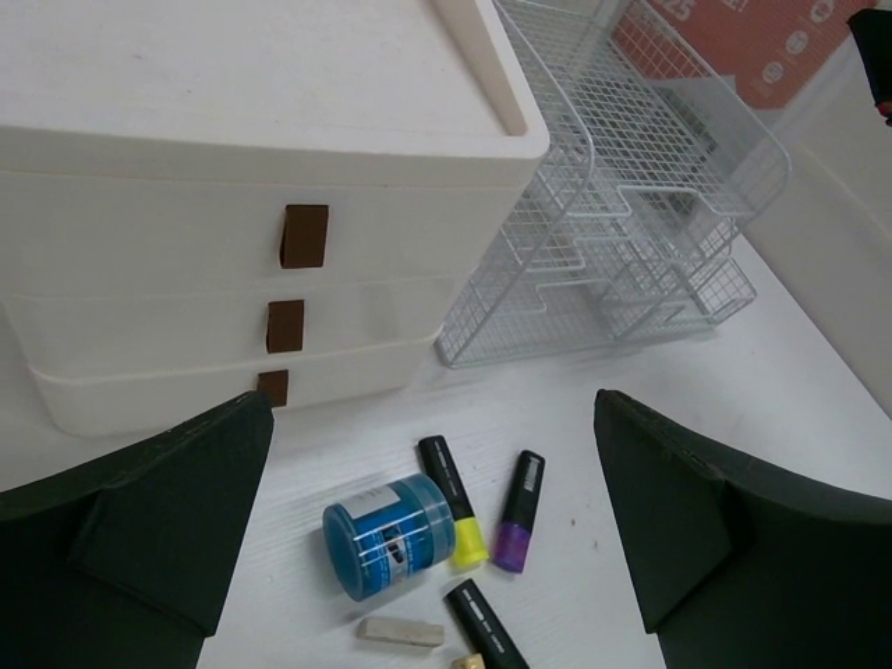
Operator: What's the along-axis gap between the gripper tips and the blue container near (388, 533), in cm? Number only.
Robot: 4.2
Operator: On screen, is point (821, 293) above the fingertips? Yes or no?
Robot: yes
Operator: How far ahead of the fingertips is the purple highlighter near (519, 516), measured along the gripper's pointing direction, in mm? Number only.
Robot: 85
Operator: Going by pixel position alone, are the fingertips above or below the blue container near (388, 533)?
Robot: above
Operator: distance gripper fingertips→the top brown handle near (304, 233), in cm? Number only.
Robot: 14.9
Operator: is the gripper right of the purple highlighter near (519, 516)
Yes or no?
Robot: no
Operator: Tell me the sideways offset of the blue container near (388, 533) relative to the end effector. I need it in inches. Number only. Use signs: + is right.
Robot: -1.3
